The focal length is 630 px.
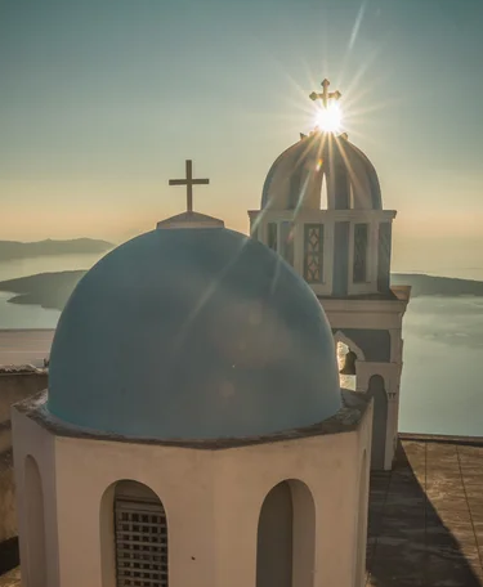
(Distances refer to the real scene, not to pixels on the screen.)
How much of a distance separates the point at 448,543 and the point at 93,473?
24.0 feet

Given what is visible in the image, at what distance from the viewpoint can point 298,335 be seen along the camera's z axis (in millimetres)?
7996

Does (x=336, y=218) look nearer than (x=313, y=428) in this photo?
No

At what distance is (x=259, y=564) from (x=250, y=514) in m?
1.19

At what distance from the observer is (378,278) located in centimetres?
1678

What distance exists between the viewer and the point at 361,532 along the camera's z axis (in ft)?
30.3

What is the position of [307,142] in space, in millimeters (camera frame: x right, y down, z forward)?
(1726, -3985, 16856)

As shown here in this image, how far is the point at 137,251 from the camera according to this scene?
8323 mm

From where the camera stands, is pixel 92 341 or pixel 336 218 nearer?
pixel 92 341

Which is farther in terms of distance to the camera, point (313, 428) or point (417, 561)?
point (417, 561)

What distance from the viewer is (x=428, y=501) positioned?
44.8 ft

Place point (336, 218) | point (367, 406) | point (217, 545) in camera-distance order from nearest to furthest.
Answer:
point (217, 545) < point (367, 406) < point (336, 218)

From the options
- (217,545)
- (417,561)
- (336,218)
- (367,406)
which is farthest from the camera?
(336,218)

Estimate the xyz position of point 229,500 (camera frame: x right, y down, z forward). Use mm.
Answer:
(-133, 2359, 7183)

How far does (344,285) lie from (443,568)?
7659 millimetres

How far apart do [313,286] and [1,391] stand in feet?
27.5

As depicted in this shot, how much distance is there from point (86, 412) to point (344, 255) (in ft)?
33.8

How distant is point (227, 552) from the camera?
7.26 m

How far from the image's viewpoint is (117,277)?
26.3ft

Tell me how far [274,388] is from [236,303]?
1128 mm

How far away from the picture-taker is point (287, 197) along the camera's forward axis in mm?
16950

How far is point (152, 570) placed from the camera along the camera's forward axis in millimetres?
7758

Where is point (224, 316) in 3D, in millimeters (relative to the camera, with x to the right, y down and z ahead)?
(-202, 271, 7599)
